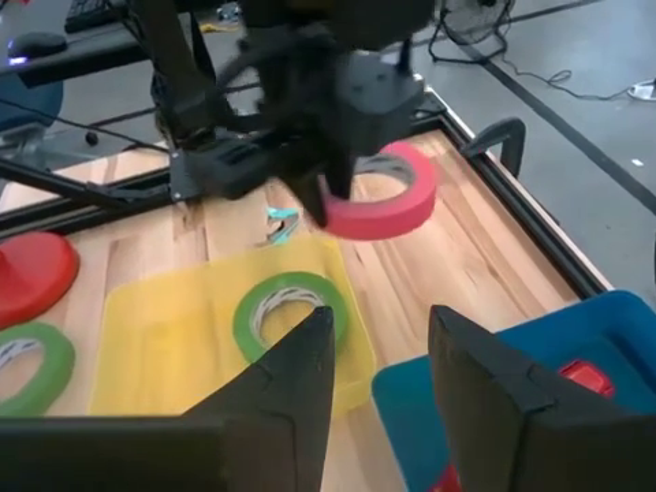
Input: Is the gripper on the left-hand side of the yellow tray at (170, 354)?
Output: No
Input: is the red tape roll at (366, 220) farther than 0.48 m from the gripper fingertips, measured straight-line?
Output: No
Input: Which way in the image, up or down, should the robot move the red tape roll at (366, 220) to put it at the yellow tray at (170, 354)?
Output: Down
